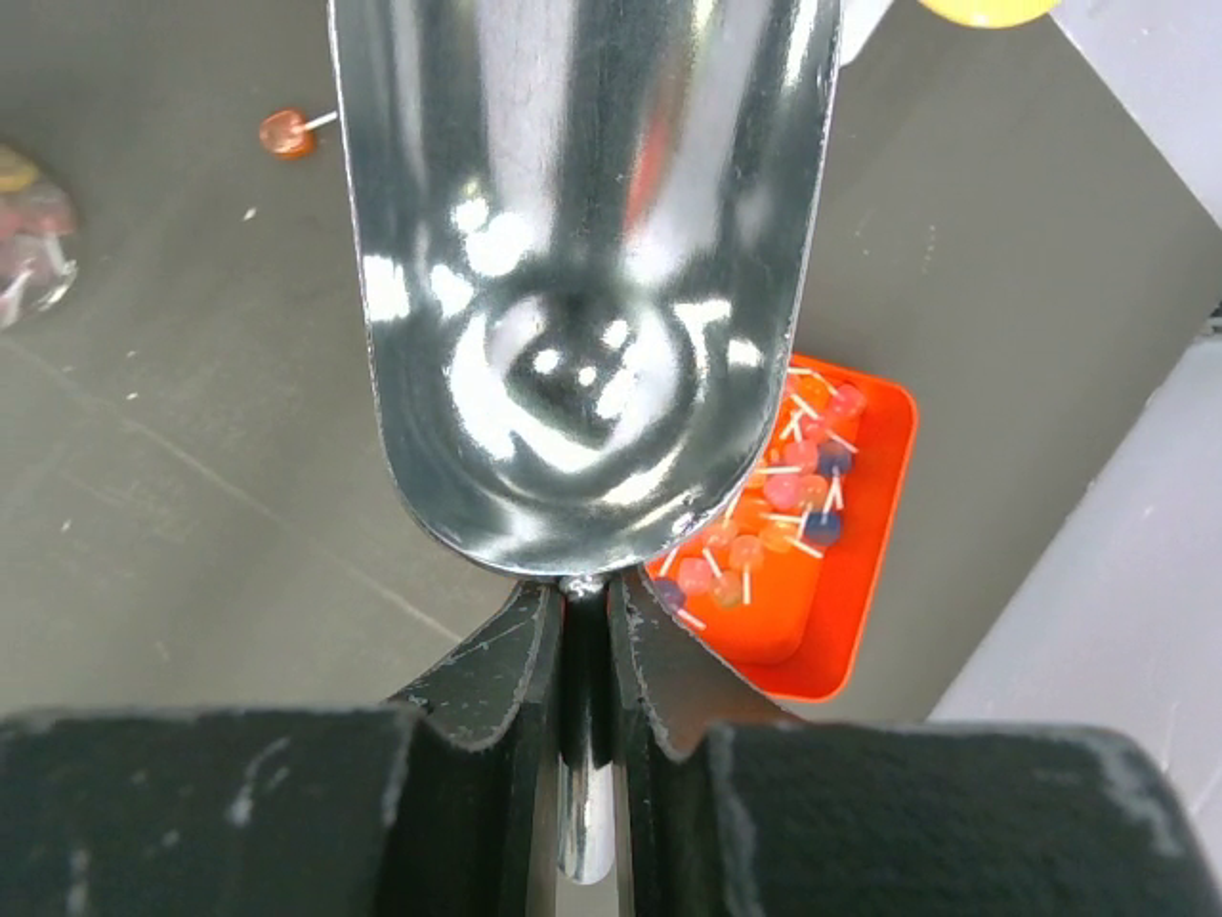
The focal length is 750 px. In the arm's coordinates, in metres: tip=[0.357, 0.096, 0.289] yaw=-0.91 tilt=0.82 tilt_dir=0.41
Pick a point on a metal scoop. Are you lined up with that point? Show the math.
Metal scoop: pixel (581, 287)
Going straight down, the gripper lands at: (467, 457)
Gap right in the picture ≈ -0.010 m (as if seen from straight overhead; perspective puts the point's pixel right of the landing spot)
Gap up in the picture ≈ 0.049 m
Picture right, in the arm's axes = (cos(yaw), sin(yaw)) = (cos(-0.91), sin(-0.91)) = (0.614, -0.790)
Picture up, in the arm's axes = (-sin(yaw), cos(yaw)) = (0.790, 0.614)
Move = gap right × picture right + gap up × picture up = -0.010 × (0.614, -0.790) + 0.049 × (0.790, 0.614) = (0.033, 0.038) m
New position = tip + move = (0.357, 0.096) + (0.033, 0.038) = (0.390, 0.134) m
Length of the move = √(0.033² + 0.038²) = 0.050 m
Lined up (within 0.02 m)? 0.050 ≥ 0.02, so no
